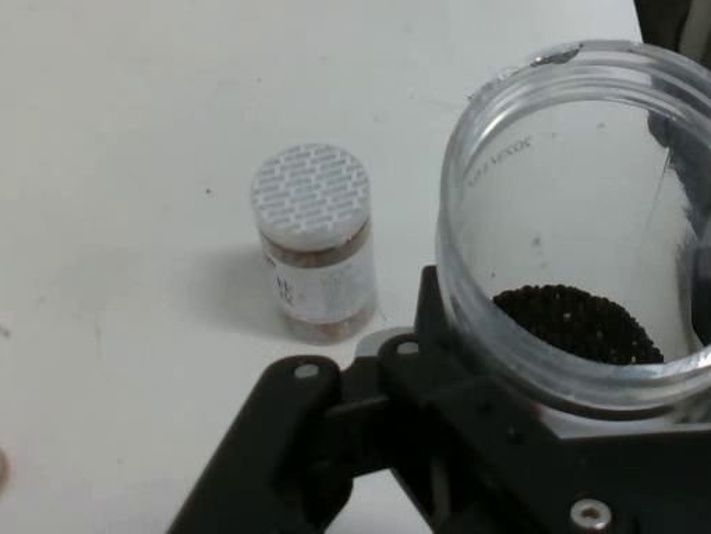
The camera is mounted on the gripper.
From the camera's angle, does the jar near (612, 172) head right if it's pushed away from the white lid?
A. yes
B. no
A. yes
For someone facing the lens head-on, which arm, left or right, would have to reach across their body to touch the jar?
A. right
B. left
A. right
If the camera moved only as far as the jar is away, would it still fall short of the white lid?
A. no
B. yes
B. yes
